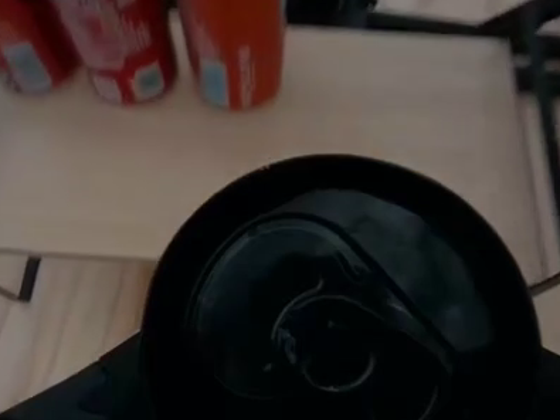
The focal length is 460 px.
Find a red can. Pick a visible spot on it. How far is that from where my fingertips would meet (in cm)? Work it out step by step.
Where the fingertips would meet: pixel (316, 328), depth ≈ 11.0 cm
Red can: pixel (115, 17), depth ≈ 25.5 cm
Ahead = object depth − fingertip depth = 25.5 − 11.0 = 14.5 cm
Right of the fingertips ≈ -9.8 cm
Down from the fingertips ≈ -14.8 cm
Total distance = √(ahead² + right² + down²) = √(14.5² + (-9.8)² + (-14.8)²) = 22.9 cm
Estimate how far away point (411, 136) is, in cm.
32.3
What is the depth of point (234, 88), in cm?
30.4
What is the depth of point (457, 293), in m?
0.062
